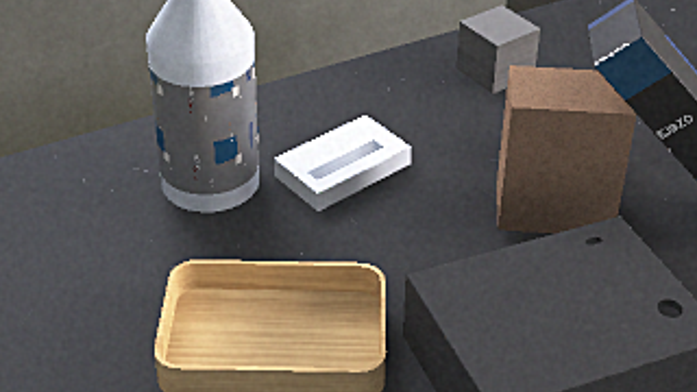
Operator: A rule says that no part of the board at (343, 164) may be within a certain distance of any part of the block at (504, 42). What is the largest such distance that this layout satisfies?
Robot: 4.3 inches.
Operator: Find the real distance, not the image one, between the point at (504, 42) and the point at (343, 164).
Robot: 6.4 inches.
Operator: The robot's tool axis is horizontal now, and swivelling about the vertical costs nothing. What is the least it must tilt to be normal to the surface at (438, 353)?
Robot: 0°.
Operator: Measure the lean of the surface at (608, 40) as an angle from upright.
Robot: 47°.
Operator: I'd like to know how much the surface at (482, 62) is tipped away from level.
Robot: 90°.
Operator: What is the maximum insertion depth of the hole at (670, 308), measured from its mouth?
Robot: 0.2 inches.
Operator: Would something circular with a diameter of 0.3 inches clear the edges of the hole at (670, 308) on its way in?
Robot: Yep.
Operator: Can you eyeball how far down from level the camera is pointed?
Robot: 40°.
